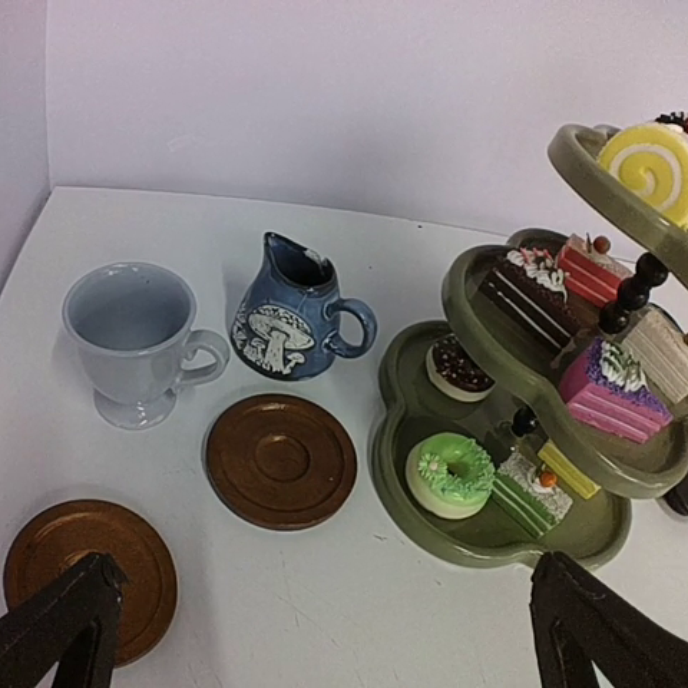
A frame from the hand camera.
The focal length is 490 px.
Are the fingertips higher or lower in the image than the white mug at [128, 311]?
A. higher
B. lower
B.
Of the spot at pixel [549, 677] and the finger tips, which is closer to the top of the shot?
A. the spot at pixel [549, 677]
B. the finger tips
B.
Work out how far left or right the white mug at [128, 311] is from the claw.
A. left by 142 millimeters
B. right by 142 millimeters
A.
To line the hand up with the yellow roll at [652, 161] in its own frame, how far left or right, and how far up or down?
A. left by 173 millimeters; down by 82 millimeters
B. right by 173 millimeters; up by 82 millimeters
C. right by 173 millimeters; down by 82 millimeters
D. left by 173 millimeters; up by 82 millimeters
B.
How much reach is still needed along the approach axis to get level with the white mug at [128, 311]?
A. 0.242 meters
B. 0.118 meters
A.
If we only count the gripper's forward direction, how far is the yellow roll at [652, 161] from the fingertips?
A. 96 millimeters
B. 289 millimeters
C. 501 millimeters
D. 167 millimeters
D.
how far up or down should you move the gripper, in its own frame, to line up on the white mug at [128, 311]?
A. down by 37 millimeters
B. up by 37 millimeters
A.
